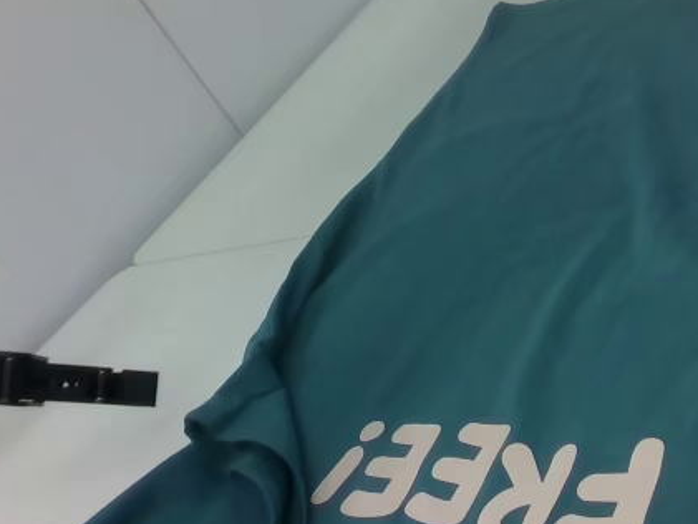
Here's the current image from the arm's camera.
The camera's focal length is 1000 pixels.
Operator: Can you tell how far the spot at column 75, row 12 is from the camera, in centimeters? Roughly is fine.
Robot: Roughly 98 centimeters.
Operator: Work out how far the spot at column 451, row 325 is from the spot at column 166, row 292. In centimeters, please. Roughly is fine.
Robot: Just about 38 centimeters.
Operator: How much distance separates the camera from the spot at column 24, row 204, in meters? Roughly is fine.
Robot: The depth is 0.94 meters.
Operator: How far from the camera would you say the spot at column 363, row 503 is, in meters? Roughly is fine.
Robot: That's 0.44 meters.
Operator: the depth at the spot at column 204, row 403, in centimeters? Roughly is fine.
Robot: Looks like 58 centimeters.
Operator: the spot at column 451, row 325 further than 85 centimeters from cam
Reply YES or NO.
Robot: NO
